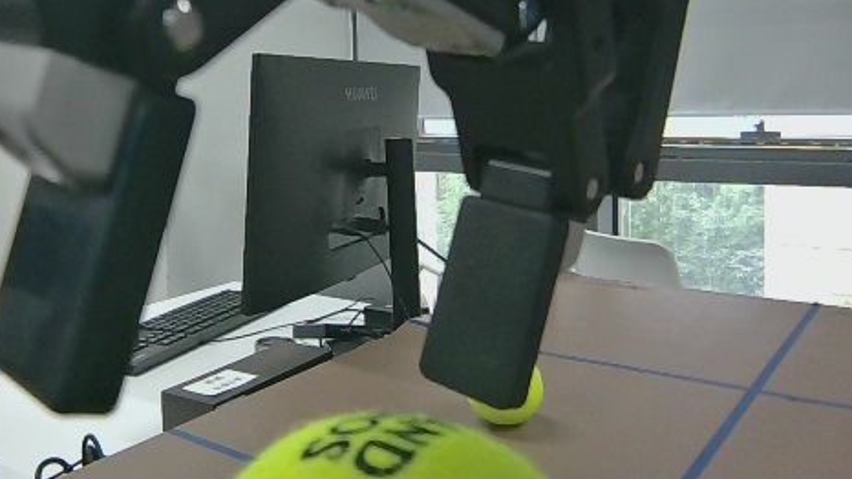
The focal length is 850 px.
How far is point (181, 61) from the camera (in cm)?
9.8
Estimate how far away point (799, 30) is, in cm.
226.2
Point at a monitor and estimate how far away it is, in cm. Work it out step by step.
Pixel: (333, 121)
Edges: (331, 287), (341, 60)
Apparent size = √((341 - 331)² + (287 - 60)²) = 227 px
Real size ≈ 31.7 cm
Distance = focal length · real size / apparent size = 850 · 31.7 / 227 = 118.7 cm
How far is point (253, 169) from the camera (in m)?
1.012
